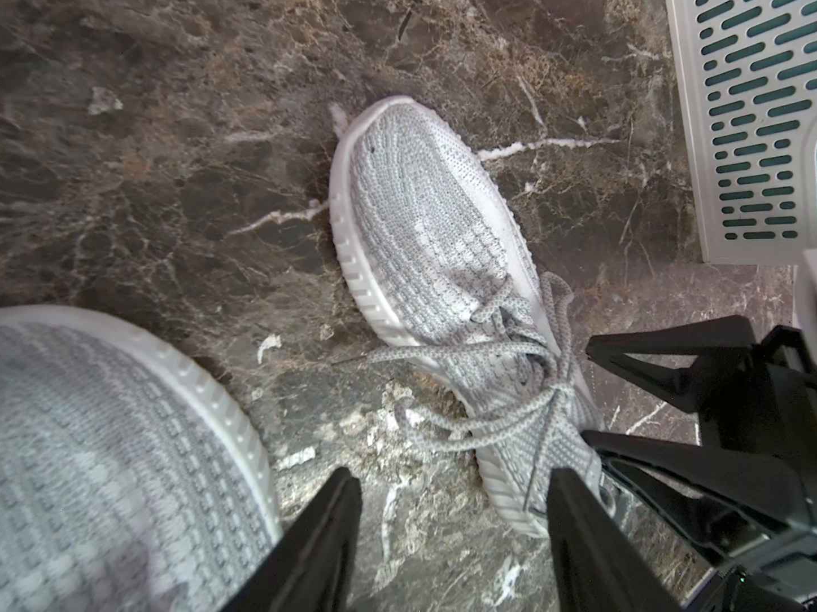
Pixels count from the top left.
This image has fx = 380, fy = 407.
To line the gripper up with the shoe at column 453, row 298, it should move zero millimetres to the left and two millimetres up.
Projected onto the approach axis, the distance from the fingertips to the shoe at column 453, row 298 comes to eighty-four millimetres.
